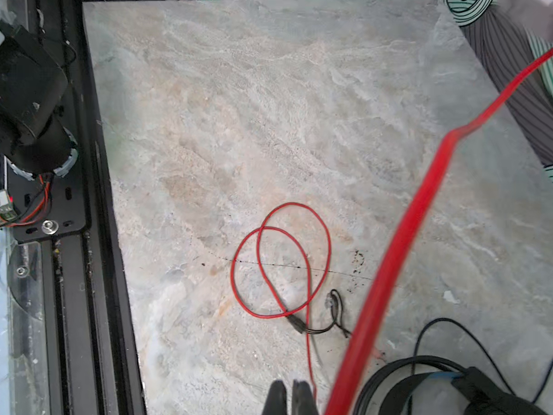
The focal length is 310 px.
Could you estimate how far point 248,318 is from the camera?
36.5 cm

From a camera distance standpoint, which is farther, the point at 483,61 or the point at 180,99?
the point at 483,61

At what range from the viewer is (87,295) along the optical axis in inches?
13.56

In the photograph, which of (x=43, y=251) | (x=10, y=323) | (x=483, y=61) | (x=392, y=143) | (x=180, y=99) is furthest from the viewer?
(x=483, y=61)

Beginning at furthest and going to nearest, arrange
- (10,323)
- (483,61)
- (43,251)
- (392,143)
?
(483,61)
(392,143)
(43,251)
(10,323)

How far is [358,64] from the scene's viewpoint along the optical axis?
1.857 ft

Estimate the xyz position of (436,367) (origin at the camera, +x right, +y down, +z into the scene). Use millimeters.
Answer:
(195, 183, 367)

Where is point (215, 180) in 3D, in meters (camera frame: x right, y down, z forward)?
(-0.081, -0.033, 0.427)

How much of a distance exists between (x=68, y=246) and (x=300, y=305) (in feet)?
0.906

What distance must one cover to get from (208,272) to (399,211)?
0.288 meters

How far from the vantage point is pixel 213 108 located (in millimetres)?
471

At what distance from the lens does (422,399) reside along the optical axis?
14.38 inches

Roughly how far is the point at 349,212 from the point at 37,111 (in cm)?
36.4

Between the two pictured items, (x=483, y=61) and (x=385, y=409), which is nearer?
(x=385, y=409)

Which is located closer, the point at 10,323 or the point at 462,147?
the point at 10,323

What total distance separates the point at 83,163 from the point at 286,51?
1.174 ft

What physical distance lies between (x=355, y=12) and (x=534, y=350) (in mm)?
618

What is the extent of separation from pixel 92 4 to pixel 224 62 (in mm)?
215

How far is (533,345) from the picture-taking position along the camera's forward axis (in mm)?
418

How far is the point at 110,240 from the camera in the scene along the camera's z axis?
372mm

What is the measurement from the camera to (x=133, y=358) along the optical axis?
0.332 meters

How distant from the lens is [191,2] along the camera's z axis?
0.547 metres

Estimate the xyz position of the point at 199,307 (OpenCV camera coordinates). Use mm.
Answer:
(-88, 110, 361)
